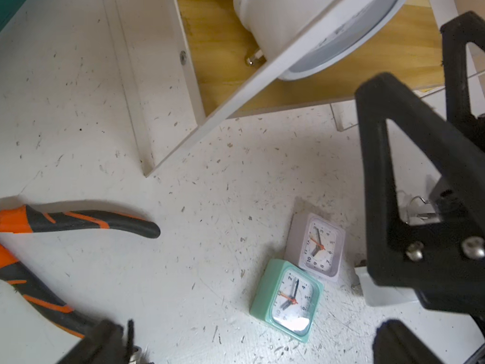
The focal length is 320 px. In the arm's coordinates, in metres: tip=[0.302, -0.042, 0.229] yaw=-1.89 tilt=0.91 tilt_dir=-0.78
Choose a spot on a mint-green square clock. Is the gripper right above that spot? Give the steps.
Mint-green square clock: pixel (287, 298)
Where the gripper would land: (127, 292)
Offset right in the image ≈ 0.148 m
Offset up in the image ≈ -0.009 m
Image right, in the arm's axes = (cos(yaw), sin(yaw)) = (cos(-1.89), sin(-1.89)) = (-0.314, -0.949)
Image up, in the arm's axes = (-sin(yaw), cos(yaw)) = (0.949, -0.314)
Move = offset right · image right + offset up · image up = 0.148 · (-0.314, -0.949) + (-0.009) · (0.949, -0.314) = (-0.055, -0.138) m
New position = tip + move = (0.302, -0.042) + (-0.055, -0.138) = (0.247, -0.180) m
Distance to move = √((-0.055)² + (-0.138)²) = 0.149 m
Lined up (within 0.02 m)? 0.149 ≥ 0.02, so no
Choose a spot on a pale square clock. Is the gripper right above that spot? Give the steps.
Pale square clock: pixel (319, 247)
Where the gripper would land: (127, 292)
Offset right in the image ≈ 0.199 m
Offset up in the image ≈ 0.039 m
Image right, in the arm's axes = (cos(yaw), sin(yaw)) = (cos(-1.89), sin(-1.89)) = (-0.314, -0.949)
Image up, in the arm's axes = (-sin(yaw), cos(yaw)) = (0.949, -0.314)
Move = offset right · image right + offset up · image up = 0.199 · (-0.314, -0.949) + 0.039 · (0.949, -0.314) = (-0.025, -0.201) m
New position = tip + move = (0.302, -0.042) + (-0.025, -0.201) = (0.277, -0.243) m
Distance to move = √((-0.025)² + (-0.201)²) = 0.203 m
Lined up (within 0.02 m)? 0.203 ≥ 0.02, so no
